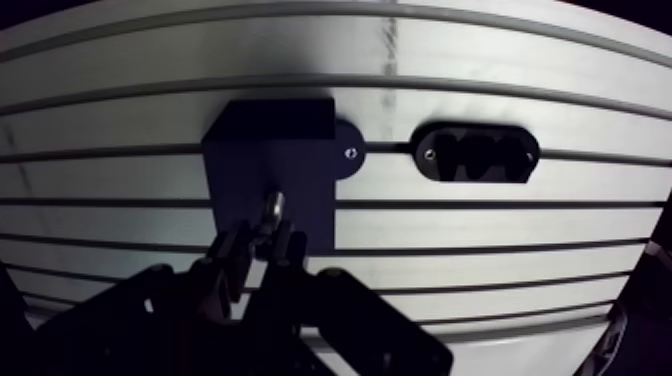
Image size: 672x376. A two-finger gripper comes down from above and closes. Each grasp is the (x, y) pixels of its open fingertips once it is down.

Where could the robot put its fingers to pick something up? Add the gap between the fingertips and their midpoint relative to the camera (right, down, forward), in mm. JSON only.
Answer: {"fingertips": [[487, 111], [494, 185]], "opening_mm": 64, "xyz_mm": [119, -36, 268]}

